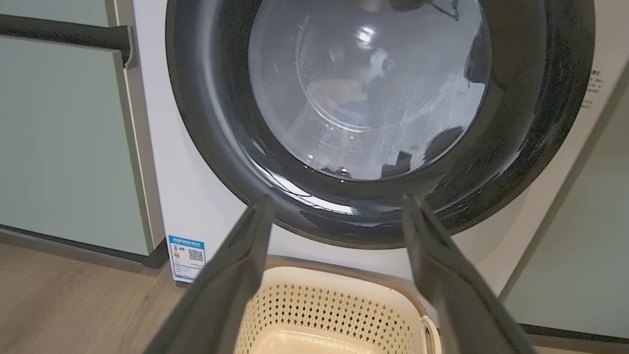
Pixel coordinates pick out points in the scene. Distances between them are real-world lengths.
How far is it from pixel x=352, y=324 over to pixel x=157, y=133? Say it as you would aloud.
four hundred fifty-three millimetres

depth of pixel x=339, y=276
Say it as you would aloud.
five hundred seventy-seven millimetres

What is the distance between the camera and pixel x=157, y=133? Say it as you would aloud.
five hundred four millimetres

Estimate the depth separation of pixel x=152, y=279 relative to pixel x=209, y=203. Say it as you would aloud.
one hundred seventy-eight millimetres

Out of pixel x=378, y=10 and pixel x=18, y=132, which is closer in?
pixel x=378, y=10

